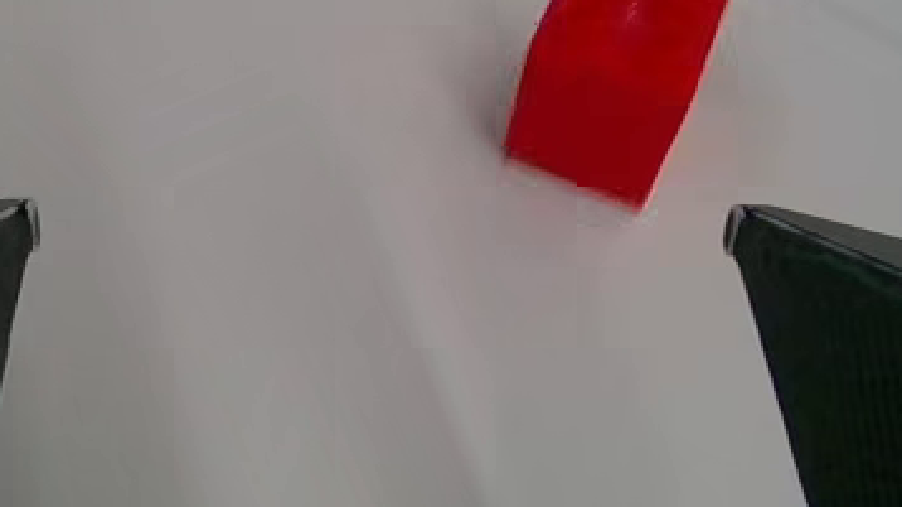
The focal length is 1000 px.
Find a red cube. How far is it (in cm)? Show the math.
Position in the image: (618, 74)
Edges: (533, 36), (691, 104)
Apparent size = sqrt((691 - 533)**2 + (104 - 36)**2) = 172 px
Real size ~ 3.1 cm
Depth = focal length * real size / apparent size = 1000 * 3.1 / 172 = 18.0 cm
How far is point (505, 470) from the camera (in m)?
0.170
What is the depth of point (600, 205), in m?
0.209
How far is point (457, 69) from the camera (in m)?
0.232
